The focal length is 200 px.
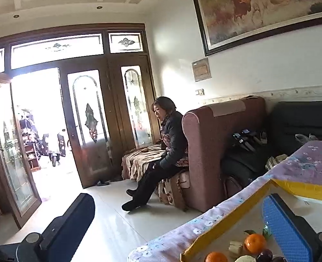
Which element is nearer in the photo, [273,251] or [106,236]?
[273,251]

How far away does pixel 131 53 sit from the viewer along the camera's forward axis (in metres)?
3.312

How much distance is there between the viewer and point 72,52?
2.820 meters

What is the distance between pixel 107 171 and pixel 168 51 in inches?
86.24

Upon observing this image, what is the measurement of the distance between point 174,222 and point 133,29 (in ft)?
10.583

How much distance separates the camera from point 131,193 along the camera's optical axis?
2148 millimetres

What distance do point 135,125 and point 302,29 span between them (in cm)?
283.4

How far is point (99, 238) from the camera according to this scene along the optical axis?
1511 millimetres

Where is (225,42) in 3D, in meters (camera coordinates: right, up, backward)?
(0.755, 1.068, -2.145)

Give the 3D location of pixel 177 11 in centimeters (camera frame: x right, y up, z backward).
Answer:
(21.8, 186.6, -269.7)

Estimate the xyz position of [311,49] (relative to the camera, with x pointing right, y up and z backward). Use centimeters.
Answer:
(136.8, 76.9, -132.3)

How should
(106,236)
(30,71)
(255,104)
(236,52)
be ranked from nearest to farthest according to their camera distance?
1. (106,236)
2. (255,104)
3. (236,52)
4. (30,71)

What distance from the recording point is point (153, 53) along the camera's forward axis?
11.386 ft

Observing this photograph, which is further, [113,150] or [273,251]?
[113,150]

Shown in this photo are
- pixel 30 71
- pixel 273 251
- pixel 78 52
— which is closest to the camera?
pixel 273 251

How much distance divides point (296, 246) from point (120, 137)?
3.247 m

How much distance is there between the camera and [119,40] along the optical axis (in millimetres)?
3220

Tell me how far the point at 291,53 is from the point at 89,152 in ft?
9.820

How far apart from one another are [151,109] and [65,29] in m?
2.095

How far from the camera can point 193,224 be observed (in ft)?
1.244

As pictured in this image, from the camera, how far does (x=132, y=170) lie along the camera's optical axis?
8.415 ft

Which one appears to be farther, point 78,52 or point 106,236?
point 78,52

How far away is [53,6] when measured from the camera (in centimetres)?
224.9
